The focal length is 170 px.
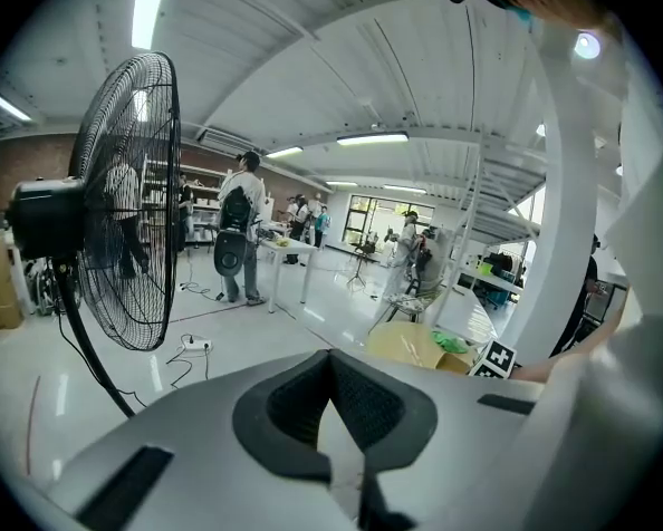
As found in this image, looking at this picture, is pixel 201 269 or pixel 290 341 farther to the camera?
pixel 201 269

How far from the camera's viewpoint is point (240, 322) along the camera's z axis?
60.49 inches

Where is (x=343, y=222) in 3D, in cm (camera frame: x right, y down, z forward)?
(39.7, -144.8, 554.6)

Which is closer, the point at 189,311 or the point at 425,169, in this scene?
the point at 189,311

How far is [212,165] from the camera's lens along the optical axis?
3.335 meters

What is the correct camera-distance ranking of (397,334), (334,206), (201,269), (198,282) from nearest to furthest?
(397,334), (198,282), (201,269), (334,206)

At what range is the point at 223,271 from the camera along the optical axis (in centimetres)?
158.3

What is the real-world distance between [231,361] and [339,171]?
5409 millimetres

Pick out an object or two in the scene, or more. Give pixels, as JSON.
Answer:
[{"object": "tall black fan", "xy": [132, 211]}]

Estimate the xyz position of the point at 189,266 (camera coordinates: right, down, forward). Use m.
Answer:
(-2.440, -0.001, 2.349)

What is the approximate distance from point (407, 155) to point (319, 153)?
2.231 meters

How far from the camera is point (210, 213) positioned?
11.803 ft

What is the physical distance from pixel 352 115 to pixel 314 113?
0.655 meters

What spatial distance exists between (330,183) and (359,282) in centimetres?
348.2

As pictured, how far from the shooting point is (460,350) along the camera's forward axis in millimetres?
597

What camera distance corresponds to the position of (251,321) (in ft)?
5.273

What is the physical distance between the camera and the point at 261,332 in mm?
1499

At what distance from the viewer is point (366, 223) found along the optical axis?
5178 mm
